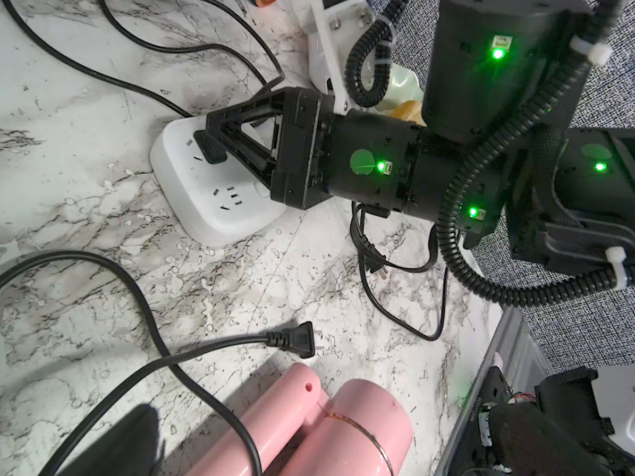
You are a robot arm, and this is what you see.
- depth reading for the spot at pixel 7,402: 18 cm
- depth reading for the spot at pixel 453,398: 43 cm
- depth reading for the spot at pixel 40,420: 19 cm
